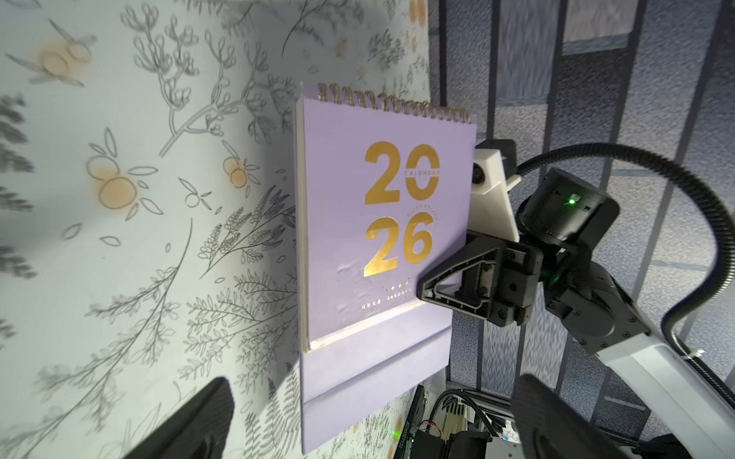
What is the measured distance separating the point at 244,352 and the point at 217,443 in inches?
3.85

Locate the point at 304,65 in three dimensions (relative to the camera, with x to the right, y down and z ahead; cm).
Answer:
(-4.6, -11.1, 20.8)

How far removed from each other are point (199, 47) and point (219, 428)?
0.154 meters

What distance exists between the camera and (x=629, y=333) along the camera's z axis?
0.275 meters

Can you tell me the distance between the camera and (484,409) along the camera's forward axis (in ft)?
2.711

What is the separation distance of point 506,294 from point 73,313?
0.271m

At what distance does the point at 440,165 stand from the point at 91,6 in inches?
7.65

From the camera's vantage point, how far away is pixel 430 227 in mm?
228

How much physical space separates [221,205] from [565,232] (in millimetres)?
298

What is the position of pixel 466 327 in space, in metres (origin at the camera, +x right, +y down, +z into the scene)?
(0.261, 0.241, 0.766)

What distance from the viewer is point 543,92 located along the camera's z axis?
0.475 metres

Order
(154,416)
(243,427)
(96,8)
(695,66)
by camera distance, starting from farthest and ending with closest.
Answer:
(695,66) → (243,427) → (154,416) → (96,8)

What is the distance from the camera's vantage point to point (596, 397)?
2.262ft

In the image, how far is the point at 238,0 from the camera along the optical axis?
0.157m

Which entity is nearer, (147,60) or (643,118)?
(147,60)

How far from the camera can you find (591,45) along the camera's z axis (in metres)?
0.425

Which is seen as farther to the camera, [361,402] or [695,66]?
[695,66]

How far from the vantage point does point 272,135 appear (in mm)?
188

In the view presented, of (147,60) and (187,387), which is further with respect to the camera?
(187,387)

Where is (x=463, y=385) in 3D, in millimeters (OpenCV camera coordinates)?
(285, 434, 869)

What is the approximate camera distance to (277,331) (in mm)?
210

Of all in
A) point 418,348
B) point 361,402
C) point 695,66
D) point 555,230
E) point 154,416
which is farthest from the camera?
point 695,66

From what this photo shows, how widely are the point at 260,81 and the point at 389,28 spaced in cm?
21.8
